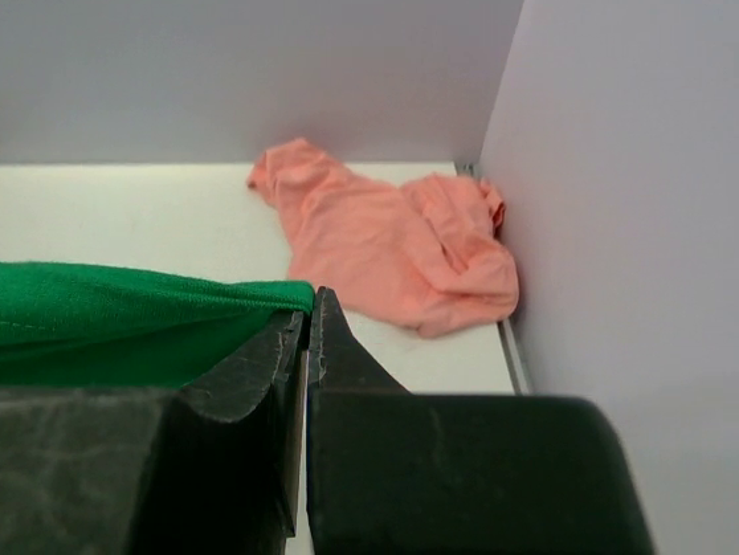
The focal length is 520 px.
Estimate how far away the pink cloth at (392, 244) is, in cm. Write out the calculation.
Physical size ≈ 34.3 cm
Edges: (281, 219), (515, 272)
Size in the image = √((515 - 281)² + (272 - 219)²) = 240 px
Distance from the camera = focal length × physical size / size in the image = 520 × 34.3 / 240 = 74.3 cm
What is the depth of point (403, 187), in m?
0.824
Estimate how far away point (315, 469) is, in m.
0.032
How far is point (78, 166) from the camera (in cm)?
89.2
